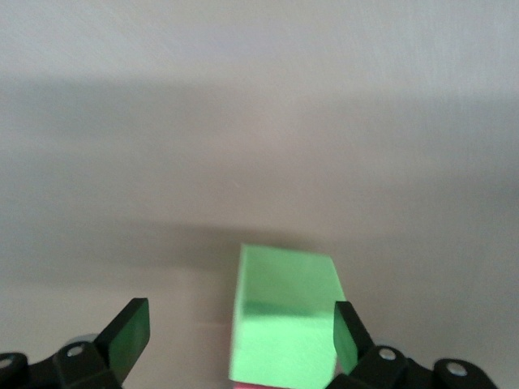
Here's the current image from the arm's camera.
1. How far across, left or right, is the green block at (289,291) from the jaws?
25 millimeters to the right
